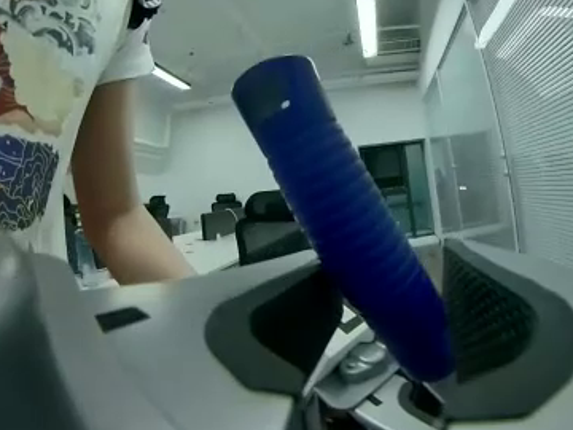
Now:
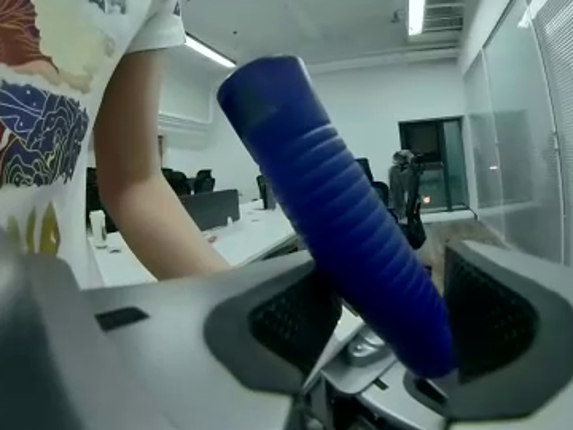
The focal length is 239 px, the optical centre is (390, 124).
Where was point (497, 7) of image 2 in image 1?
[448, 25]
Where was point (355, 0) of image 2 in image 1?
[312, 22]
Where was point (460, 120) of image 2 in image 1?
[422, 143]
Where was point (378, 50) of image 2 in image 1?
[334, 73]
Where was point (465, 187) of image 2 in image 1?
[429, 211]
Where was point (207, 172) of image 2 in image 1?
[161, 198]
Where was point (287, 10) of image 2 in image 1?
[242, 32]
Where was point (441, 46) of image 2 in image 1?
[400, 69]
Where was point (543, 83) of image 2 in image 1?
[491, 103]
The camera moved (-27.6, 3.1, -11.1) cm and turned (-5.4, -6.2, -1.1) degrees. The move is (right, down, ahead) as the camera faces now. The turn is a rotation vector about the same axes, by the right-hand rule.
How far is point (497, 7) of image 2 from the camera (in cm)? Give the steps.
Match in image 1: (448, 25)
Lens distortion: too large to triangulate
Depth by eye: about 228.9 cm
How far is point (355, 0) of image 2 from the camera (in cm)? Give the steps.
Match in image 1: (312, 22)
Lens distortion: too large to triangulate
Depth by eye: about 370.0 cm
